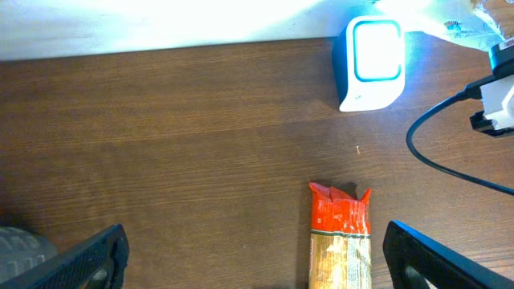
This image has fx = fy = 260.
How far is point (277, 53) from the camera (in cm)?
44.9
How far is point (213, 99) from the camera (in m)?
0.419
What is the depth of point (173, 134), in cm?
40.0
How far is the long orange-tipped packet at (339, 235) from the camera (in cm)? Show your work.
True span ≈ 8.0 cm
Endpoints: (311, 235), (369, 235)
Span in the image = 369 − 311 = 58 px
Depth = focal length × true span ÷ span in the image = 260 × 8.0 ÷ 58 = 35.9 cm
